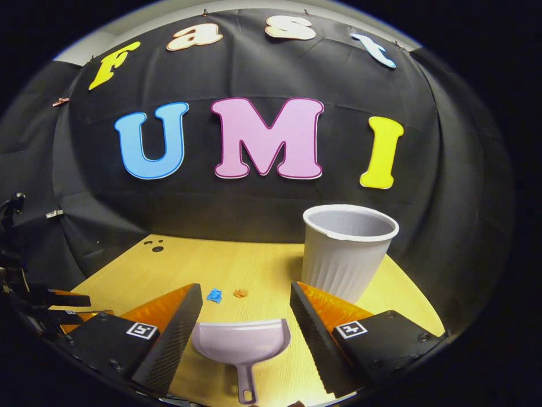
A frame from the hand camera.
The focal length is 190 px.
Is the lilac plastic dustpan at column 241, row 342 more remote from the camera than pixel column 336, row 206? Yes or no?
No

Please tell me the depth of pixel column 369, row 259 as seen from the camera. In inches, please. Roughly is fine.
~12 in

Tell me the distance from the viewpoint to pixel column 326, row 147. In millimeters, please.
~546 mm

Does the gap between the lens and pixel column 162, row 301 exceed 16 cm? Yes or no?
No

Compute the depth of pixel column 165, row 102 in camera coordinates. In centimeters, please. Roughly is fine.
~45 cm

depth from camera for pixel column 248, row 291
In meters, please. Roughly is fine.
~0.46 m

